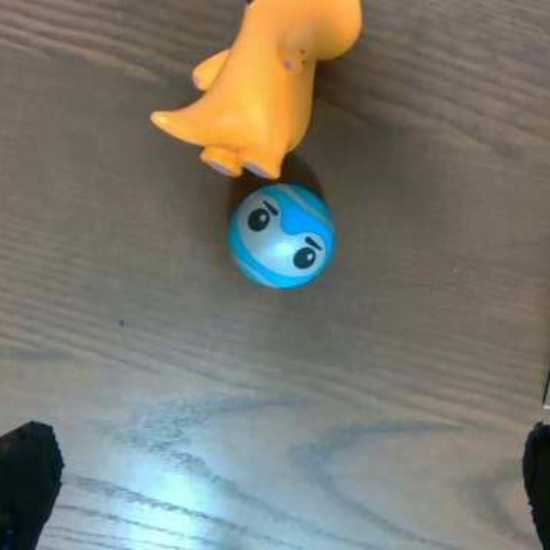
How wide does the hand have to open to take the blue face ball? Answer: 55 millimetres
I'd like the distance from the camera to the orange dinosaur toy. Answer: 260 millimetres
